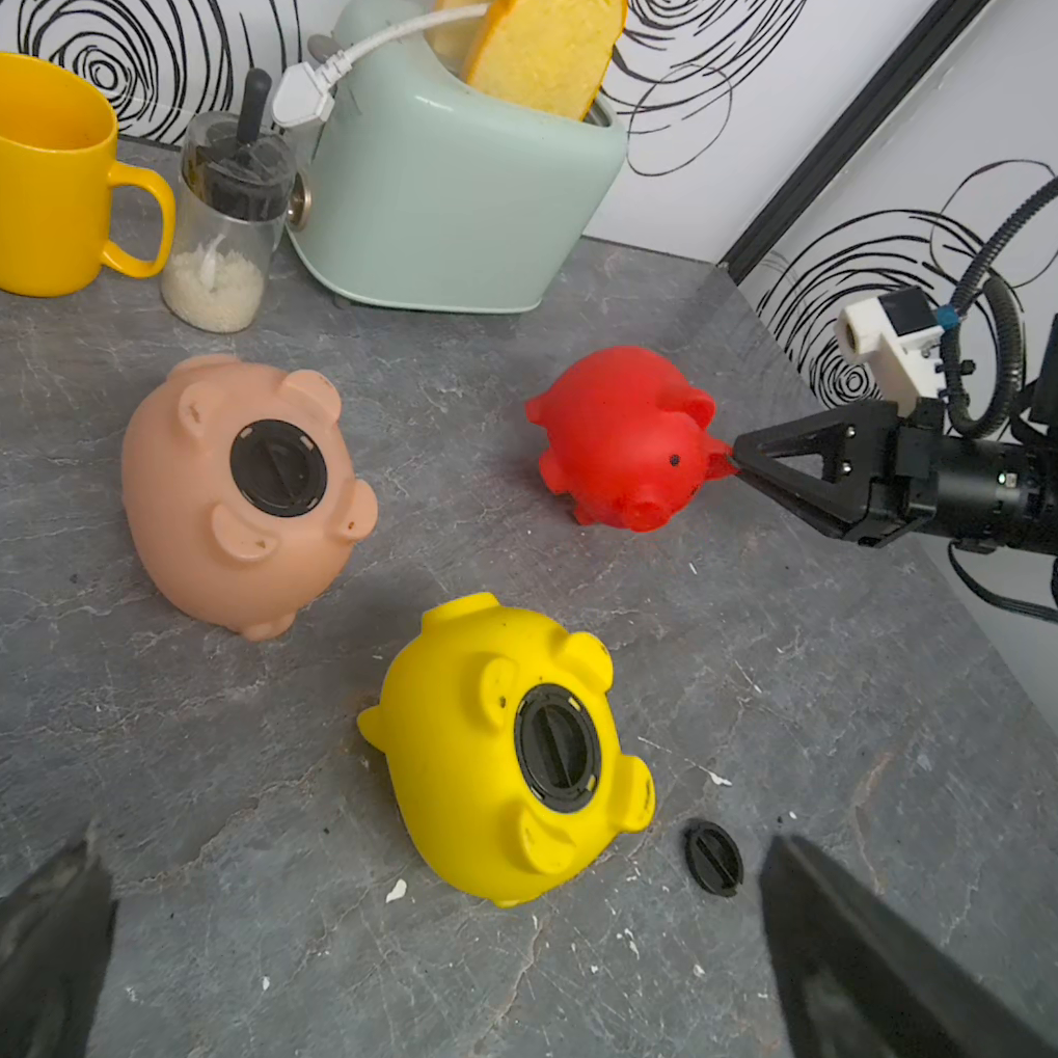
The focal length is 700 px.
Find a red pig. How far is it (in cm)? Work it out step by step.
Location: (636, 453)
Edges: (573, 364), (679, 509)
Apparent size = √((679 − 573)² + (509 − 364)²) = 180 px
Physical size ≈ 11.5 cm
Depth = focal length × physical size ÷ apparent size = 700 × 11.5 ÷ 180 = 44.7 cm
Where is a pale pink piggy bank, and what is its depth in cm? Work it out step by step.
Location: (248, 505)
Edges: (153, 581), (334, 389)
Apparent size = √((334 − 153)² + (581 − 389)²) = 264 px
Physical size ≈ 11.1 cm
Depth = focal length × physical size ÷ apparent size = 700 × 11.1 ÷ 264 = 29.4 cm
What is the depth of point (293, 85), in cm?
41.4
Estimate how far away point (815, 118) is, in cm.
79.2
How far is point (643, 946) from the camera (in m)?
0.35
